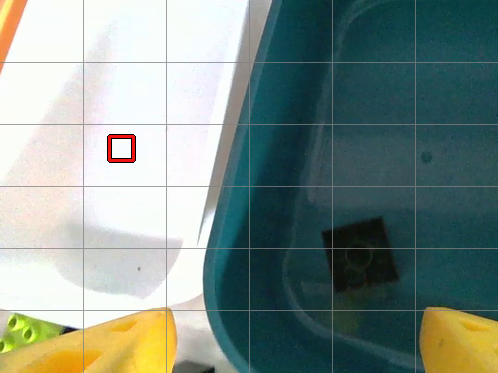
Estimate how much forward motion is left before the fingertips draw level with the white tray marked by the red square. 19 cm
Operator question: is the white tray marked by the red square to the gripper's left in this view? yep
